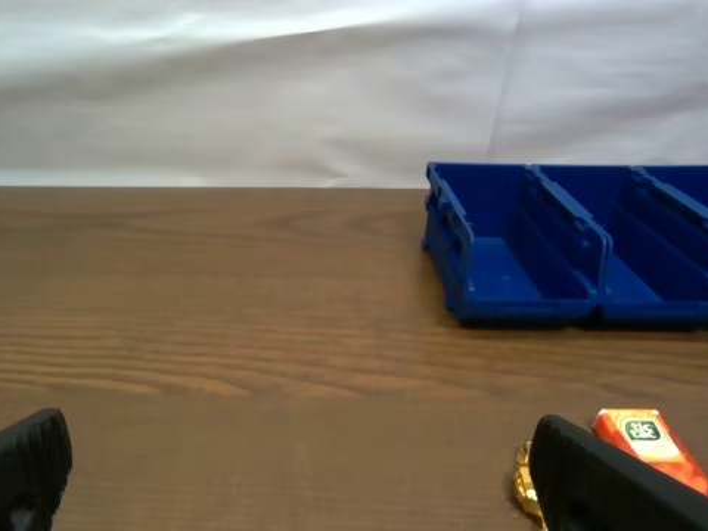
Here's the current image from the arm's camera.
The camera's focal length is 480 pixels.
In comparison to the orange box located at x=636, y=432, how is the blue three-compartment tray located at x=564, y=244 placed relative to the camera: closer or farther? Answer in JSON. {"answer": "farther"}
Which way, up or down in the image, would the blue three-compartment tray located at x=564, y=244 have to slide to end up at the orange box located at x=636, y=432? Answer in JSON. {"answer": "down"}
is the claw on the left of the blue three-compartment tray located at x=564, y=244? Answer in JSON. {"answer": true}
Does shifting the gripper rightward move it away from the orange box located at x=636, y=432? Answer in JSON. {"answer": false}
